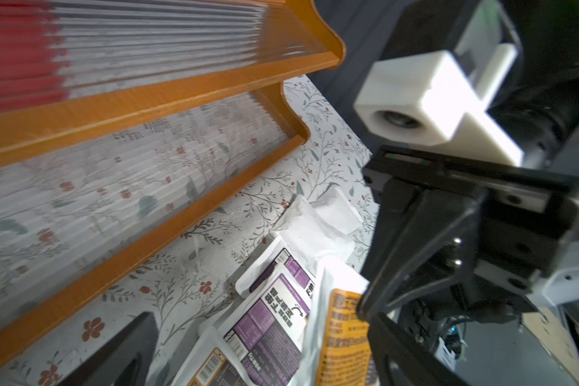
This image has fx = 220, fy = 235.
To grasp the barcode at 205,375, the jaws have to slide left.
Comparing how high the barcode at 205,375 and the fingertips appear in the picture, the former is lower.
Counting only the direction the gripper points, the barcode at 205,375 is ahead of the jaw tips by 0.049 metres.
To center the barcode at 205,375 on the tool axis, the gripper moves 0.051 metres left and 0.139 metres down.
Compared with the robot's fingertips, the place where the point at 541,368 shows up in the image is lower.
